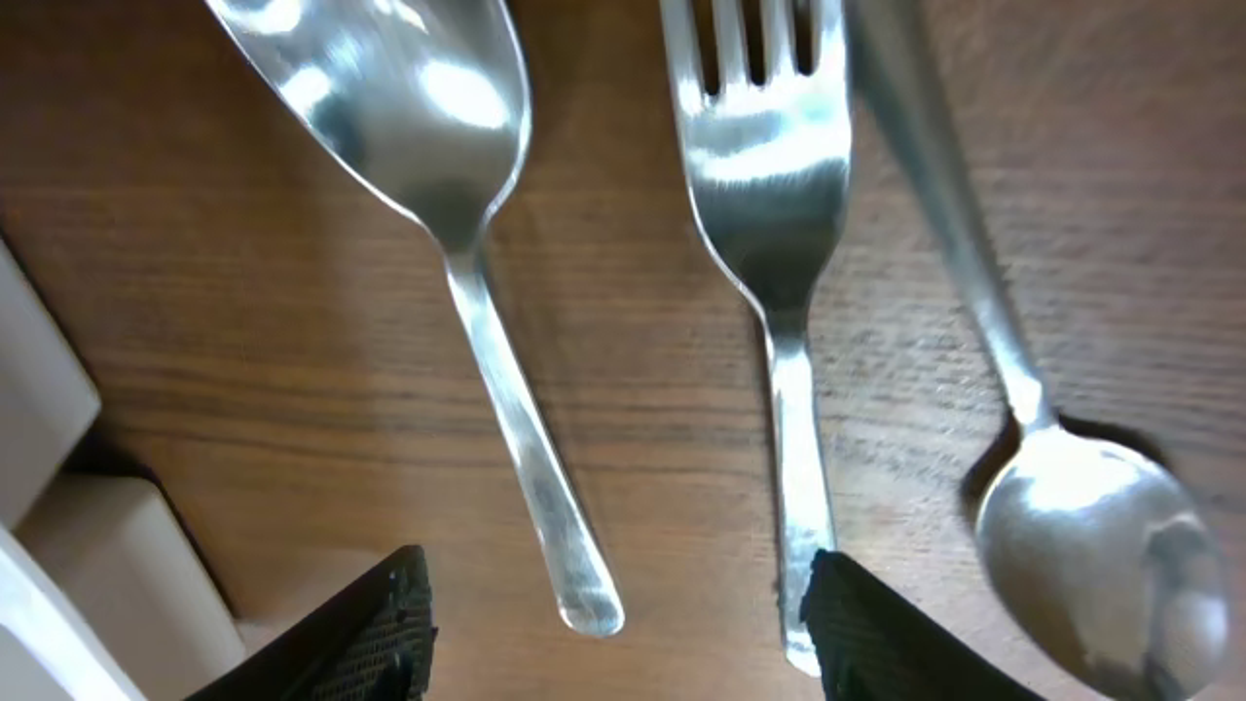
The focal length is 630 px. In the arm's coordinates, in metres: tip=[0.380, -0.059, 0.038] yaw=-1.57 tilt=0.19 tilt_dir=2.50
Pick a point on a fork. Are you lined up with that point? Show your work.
Fork: at (779, 293)
Where the gripper would land: (643, 392)
Offset right in the picture ≈ 0.024 m
Offset up in the picture ≈ 0.027 m
Picture right, in the arm's axes = (cos(yaw), sin(yaw)) = (cos(-1.57), sin(-1.57)) = (0.001, -1.000)
Picture up, in the arm's axes = (-sin(yaw), cos(yaw)) = (1.000, 0.001)
Move = offset right * picture right + offset up * picture up = 0.024 * (0.001, -1.000) + 0.027 * (1.000, 0.001) = (0.027, -0.024) m
Goal = tip + move = (0.380, -0.059) + (0.027, -0.024) = (0.407, -0.083) m
Length of the move = sqrt(0.027^2 + (-0.024)^2) = 0.036 m
Lined up (within 0.02 m)? 0.036 >= 0.02, so no
